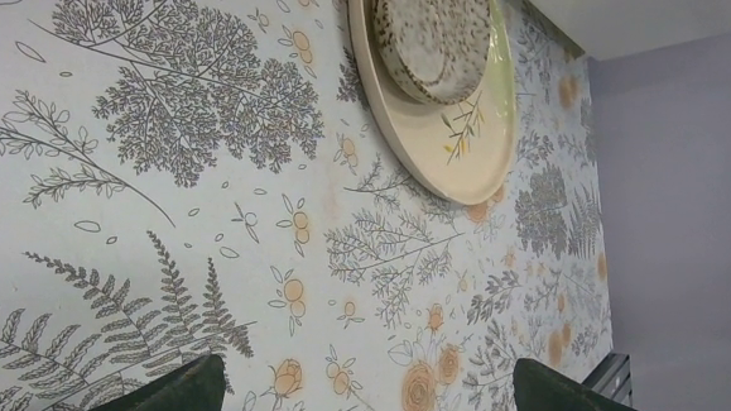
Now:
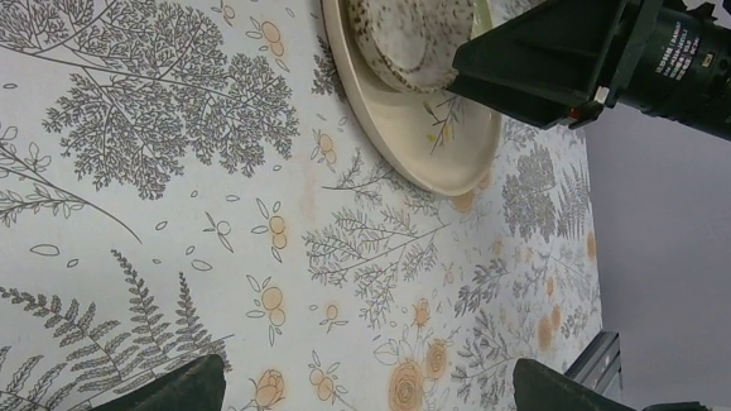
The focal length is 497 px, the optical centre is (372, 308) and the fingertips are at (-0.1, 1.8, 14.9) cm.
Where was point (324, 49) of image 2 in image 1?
[349, 59]
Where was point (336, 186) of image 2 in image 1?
[357, 188]
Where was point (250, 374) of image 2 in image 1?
[270, 362]
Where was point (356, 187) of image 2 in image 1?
[376, 191]
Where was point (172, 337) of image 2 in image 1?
[199, 318]
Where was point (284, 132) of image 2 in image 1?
[310, 133]
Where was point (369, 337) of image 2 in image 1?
[384, 336]
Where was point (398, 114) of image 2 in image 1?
[417, 124]
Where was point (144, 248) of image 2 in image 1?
[177, 232]
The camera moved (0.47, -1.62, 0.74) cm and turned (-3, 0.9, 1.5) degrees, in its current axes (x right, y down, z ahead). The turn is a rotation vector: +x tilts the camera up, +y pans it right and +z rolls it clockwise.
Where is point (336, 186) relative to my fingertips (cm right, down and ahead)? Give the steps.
Same point in image 1: (357, 188)
Lens distortion: small
Corrected for the turn = (357, 188) rotated by (3, -0.9, -1.5) degrees = (345, 161)
Disparity in y = 161 - 186 = -25 px
Pixels from centre = 161 - 308 = -147 px
Depth = (focal length × move down - pixels from centre × move ahead) / disparity = (497 × (-1.62) - (-147) × 0.74) / (-25) = (-805.14 - (-108.78)) / (-25) = -696.36 / (-25) = 27.9 cm
Right of the camera = (x - centre x) × depth / focal length = (336 - 372) × 27.9 / 497 = -2.0 cm
Down from the camera = (y - centre y) × depth / focal length = (186 - 308) × 27.9 / 497 = -6.8 cm
Offset = (right, down, depth) - fingertips = (-2.0, -6.8, 27.9) - (-0.1, 1.8, 14.9) = (-1.9, -8.6, 13.0) cm
Between the fingers? no
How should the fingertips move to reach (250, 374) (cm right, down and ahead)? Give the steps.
Same point in image 1: (270, 362)
Lens distortion: small
Corrected for the turn = (270, 362) rotated by (3, -0.9, -1.5) degrees = (263, 339)
Disparity in y = 339 - 374 = -35 px
Pixels from centre = 339 - 308 = 31 px
Depth = (focal length × move down - pixels from centre × move ahead) / disparity = (497 × (-1.62) - 31 × 0.74) / (-35) = (-805.14 - 22.94) / (-35) = -828.08 / (-35) = 23.7 cm
Right of the camera = (x - centre x) × depth / focal length = (250 - 372) × 23.7 / 497 = -5.8 cm
Down from the camera = (y - centre y) × depth / focal length = (374 - 308) × 23.7 / 497 = 3.1 cm
Offset = (right, down, depth) - fingertips = (-5.8, 3.1, 23.7) - (-0.1, 1.8, 14.9) = (-5.7, 1.3, 8.8) cm
Between the fingers? no
